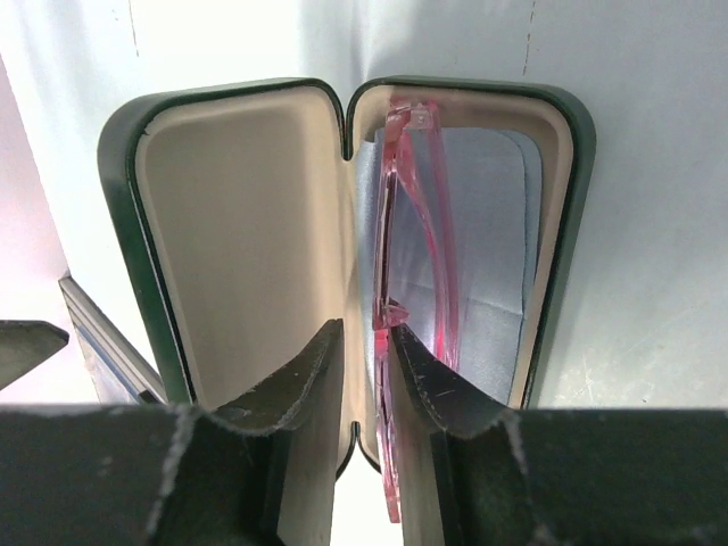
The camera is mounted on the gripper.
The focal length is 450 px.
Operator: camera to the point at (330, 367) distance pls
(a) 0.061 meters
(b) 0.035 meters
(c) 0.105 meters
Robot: (c)
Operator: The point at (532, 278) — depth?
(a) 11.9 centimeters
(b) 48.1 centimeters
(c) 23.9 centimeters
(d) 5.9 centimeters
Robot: (a)
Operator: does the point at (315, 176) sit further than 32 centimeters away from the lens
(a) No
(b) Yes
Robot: (a)
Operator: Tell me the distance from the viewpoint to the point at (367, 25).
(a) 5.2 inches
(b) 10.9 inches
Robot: (a)
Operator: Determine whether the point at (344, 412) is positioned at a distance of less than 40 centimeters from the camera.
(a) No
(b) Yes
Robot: (b)
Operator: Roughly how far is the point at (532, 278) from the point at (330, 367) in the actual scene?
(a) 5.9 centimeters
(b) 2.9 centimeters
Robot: (a)
